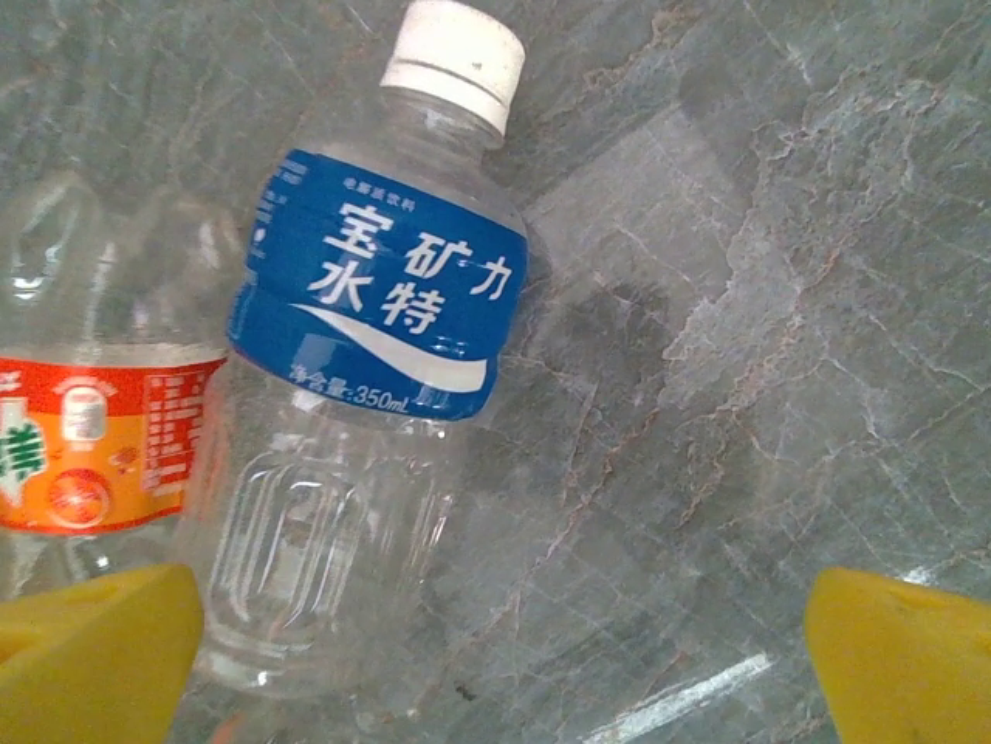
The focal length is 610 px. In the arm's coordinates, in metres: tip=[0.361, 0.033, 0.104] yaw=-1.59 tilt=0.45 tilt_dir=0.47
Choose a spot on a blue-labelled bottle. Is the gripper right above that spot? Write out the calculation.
Blue-labelled bottle: at (377, 301)
Spot straight below the gripper: (570, 469)
Gap right in the picture ≈ -0.032 m
Gap up in the picture ≈ 0.046 m
Picture right, in the arm's axes = (cos(yaw), sin(yaw)) = (cos(-1.59), sin(-1.59)) = (-0.019, -1.000)
Picture up, in the arm's axes = (-sin(yaw), cos(yaw)) = (1.000, -0.019)
Move = gap right · picture right + gap up · picture up = -0.032 · (-0.019, -1.000) + 0.046 · (1.000, -0.019) = (0.047, 0.031) m
Target = tip + move = (0.361, 0.033) + (0.047, 0.031) = (0.408, 0.064) m
Distance to move = √(0.047² + 0.031²) = 0.056 m
Lined up (within 0.02 m)? 0.056 ≥ 0.02, so no
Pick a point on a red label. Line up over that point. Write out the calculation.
Red label: at (98, 440)
Spot straight below the gripper: (570, 469)
Gap right in the picture ≈ -0.108 m
Gap up in the picture ≈ 0.015 m
Picture right, in the arm's axes = (cos(yaw), sin(yaw)) = (cos(-1.59), sin(-1.59)) = (-0.019, -1.000)
Picture up, in the arm's axes = (-sin(yaw), cos(yaw)) = (1.000, -0.019)
Move = gap right · picture right + gap up · picture up = -0.108 · (-0.019, -1.000) + 0.015 · (1.000, -0.019) = (0.017, 0.108) m
Target = tip + move = (0.361, 0.033) + (0.017, 0.108) = (0.378, 0.141) m
Distance to move = √(0.017² + 0.108²) = 0.109 m
Lined up to begin with (within 0.02 m)? 0.109 ≥ 0.02, so no
